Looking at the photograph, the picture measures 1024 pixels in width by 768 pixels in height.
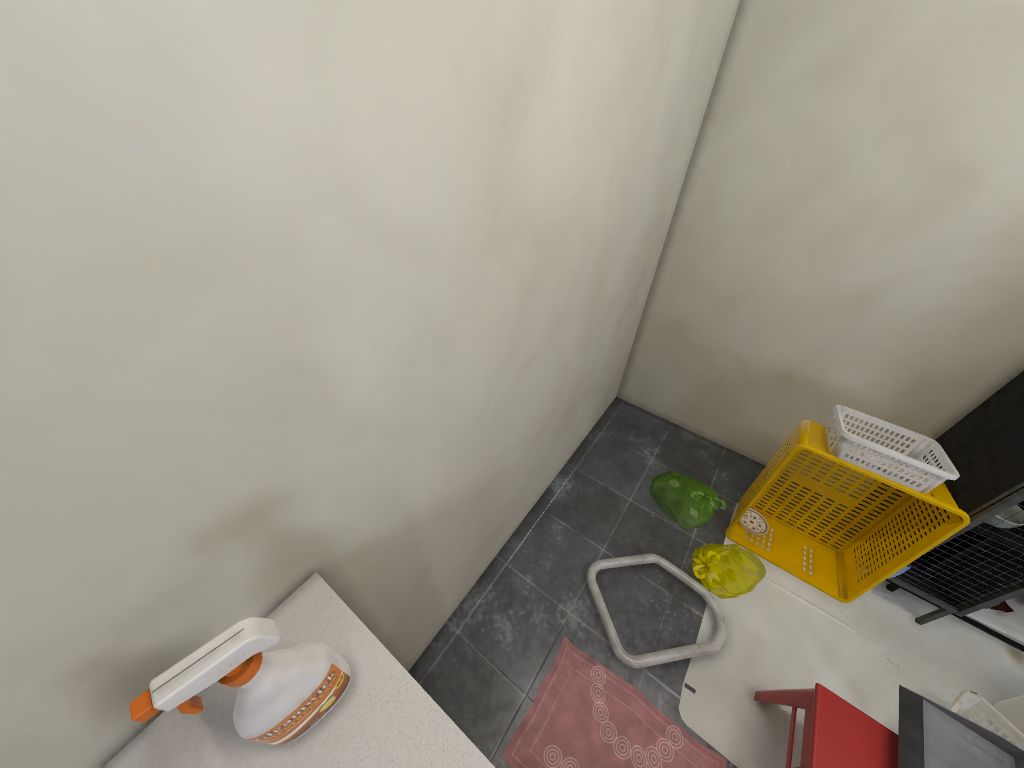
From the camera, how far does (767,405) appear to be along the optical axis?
1.76 m

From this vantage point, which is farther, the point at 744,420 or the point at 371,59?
the point at 744,420

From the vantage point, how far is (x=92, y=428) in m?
0.31

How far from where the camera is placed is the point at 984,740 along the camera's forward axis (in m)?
0.89

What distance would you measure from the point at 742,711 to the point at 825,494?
0.89m

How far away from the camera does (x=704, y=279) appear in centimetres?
163.0

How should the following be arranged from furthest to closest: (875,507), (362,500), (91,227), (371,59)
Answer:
(875,507), (362,500), (371,59), (91,227)

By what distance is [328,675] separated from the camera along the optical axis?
447 millimetres

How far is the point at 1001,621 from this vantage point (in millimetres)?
1364

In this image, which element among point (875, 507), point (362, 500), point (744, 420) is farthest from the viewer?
point (744, 420)

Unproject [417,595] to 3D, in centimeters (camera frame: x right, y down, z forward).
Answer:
(-26.9, 60.2, 103.1)

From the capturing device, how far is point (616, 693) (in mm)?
1216

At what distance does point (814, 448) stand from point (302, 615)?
5.107 feet

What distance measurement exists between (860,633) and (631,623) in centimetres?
86.7

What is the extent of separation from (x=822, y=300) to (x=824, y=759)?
1429 millimetres

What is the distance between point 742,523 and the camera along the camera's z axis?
1.66 meters

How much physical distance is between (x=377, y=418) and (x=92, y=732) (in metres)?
0.47

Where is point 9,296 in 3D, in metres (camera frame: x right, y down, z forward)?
(-0.340, -0.059, 0.245)

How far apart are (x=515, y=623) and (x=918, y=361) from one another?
179.0 centimetres

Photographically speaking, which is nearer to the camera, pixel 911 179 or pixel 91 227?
pixel 91 227

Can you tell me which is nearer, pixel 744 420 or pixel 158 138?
pixel 158 138

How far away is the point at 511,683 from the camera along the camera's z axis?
1229mm

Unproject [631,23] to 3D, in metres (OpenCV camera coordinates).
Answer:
(0.234, -0.705, 0.708)
